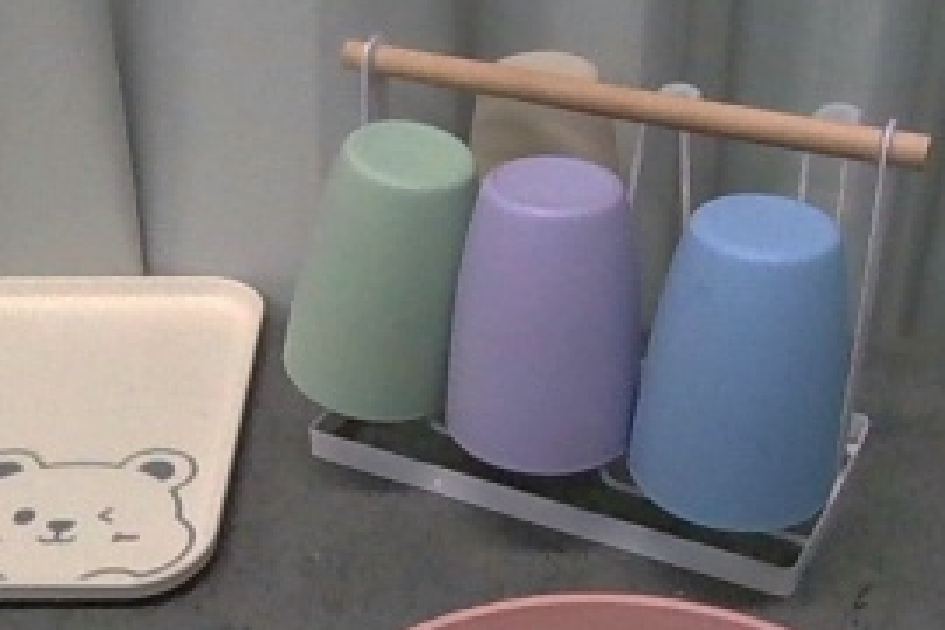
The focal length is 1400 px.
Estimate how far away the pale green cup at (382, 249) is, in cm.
57.2
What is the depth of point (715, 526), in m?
0.516
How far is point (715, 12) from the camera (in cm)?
71.1
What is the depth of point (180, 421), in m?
0.674
